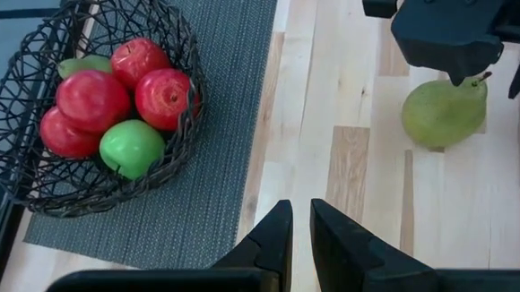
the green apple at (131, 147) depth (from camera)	0.36 m
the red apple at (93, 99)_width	0.08 m
